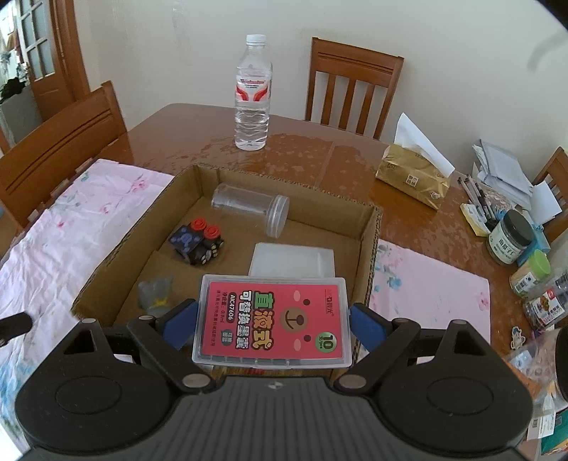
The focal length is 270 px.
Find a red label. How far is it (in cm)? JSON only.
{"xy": [251, 321], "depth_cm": 13.1}
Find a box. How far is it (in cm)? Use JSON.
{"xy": [324, 220], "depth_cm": 33.6}
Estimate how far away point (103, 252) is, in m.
0.316
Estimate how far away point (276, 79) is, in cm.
108.9
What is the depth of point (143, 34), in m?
1.020
